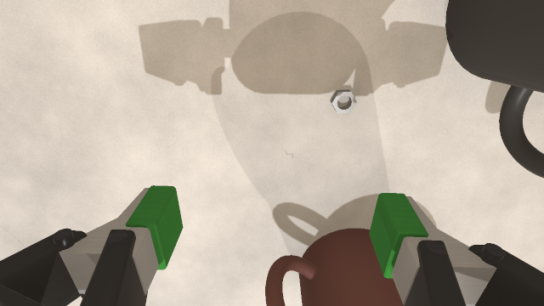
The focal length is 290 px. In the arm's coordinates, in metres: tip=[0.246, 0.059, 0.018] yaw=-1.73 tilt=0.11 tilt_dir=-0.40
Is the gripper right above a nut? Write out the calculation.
Nut: pixel (348, 105)
Spot straight below the gripper: (274, 132)
Gap right in the image ≈ 0.045 m
Gap up in the image ≈ 0.019 m
Image right, in the arm's axes = (cos(yaw), sin(yaw)) = (cos(-1.73), sin(-1.73)) = (-0.159, -0.987)
Image up, in the arm's axes = (-sin(yaw), cos(yaw)) = (0.987, -0.159)
Move = gap right · image right + gap up · image up = 0.045 · (-0.159, -0.987) + 0.019 · (0.987, -0.159) = (0.012, -0.047) m
Target = tip + move = (0.246, 0.059) + (0.012, -0.047) = (0.258, 0.012) m
Distance to move = √(0.012² + (-0.047)²) = 0.049 m
Lined up (within 0.02 m)? 0.049 ≥ 0.02, so no
